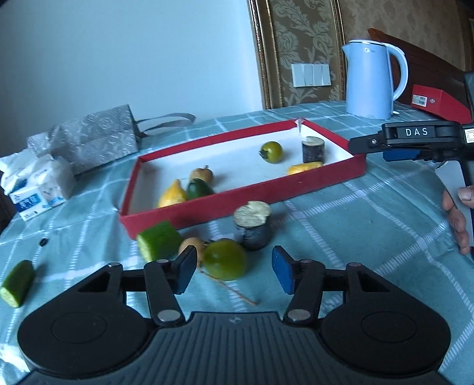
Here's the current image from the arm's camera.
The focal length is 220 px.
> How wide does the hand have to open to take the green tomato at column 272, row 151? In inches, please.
Somewhere near 1.4 inches.
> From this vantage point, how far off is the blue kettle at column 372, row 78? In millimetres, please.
464 millimetres from the camera.
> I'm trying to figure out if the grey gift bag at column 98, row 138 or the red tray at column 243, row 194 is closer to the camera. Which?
The red tray is the nearer one.
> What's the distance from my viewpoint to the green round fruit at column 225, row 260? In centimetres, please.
Its depth is about 16.1 centimetres.
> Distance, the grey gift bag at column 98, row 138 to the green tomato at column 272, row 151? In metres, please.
About 0.396 metres apart.
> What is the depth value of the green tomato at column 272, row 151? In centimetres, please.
Depth: 31.8 centimetres.
